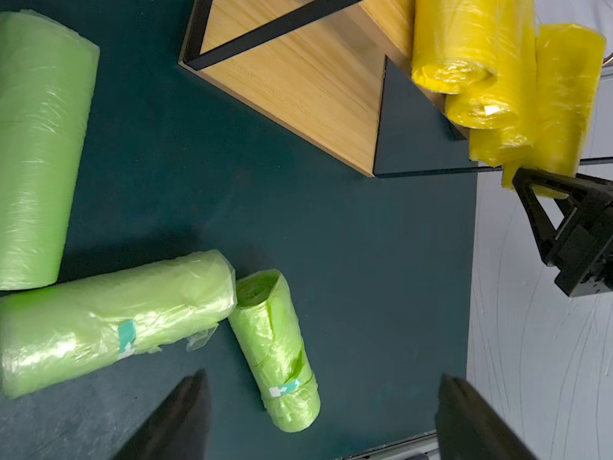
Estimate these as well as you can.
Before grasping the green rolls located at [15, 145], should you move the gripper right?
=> no
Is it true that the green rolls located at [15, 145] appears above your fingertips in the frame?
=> yes
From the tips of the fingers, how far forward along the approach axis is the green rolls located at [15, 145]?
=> 121mm
